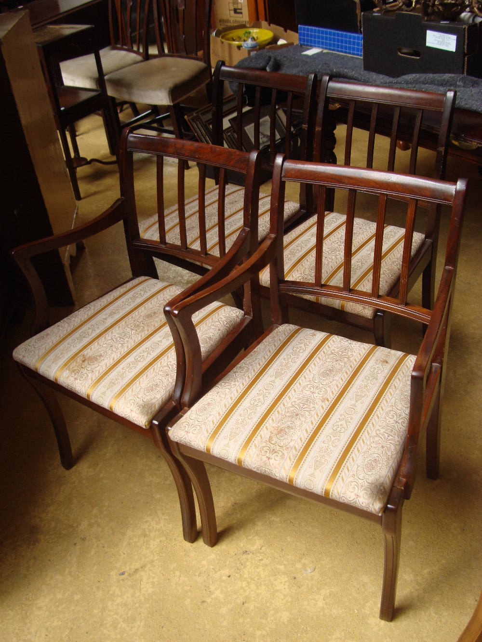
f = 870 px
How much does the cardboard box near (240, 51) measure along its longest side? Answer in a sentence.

End to end, the cardboard box near (240, 51) spans about 0.45 m.

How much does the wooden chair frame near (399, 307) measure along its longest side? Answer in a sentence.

End to end, the wooden chair frame near (399, 307) spans about 1.00 m.

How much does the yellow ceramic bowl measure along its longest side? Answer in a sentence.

End to end, the yellow ceramic bowl spans about 0.25 m.

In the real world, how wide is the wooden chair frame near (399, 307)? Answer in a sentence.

For the wooden chair frame near (399, 307), the width is 0.63 m.

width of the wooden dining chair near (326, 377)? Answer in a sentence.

Side to side, the width of the wooden dining chair near (326, 377) is about 0.60 m.

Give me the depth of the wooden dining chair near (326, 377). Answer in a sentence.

In camera coordinates, the wooden dining chair near (326, 377) has a depth of 1.98 m.

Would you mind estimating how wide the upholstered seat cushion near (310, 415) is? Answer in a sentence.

The estimated width of the upholstered seat cushion near (310, 415) is 0.47 m.

